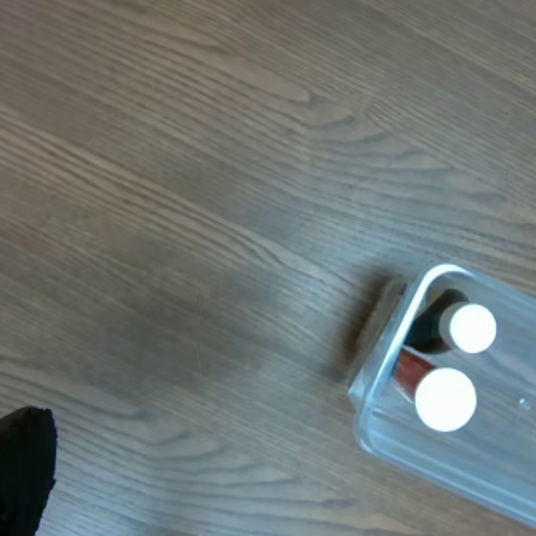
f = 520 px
- the white cap at (445,392) width across (m): 0.034
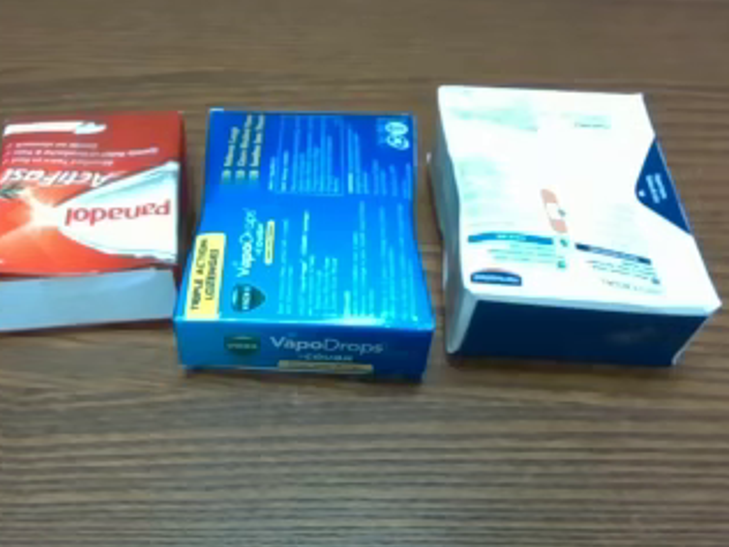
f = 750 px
- the blue box at (305,298) width across (m): 0.074
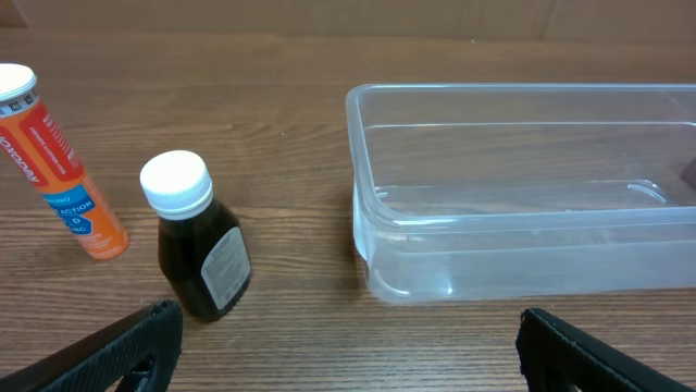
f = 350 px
- the dark bottle at (203,259) width across (m): 0.043
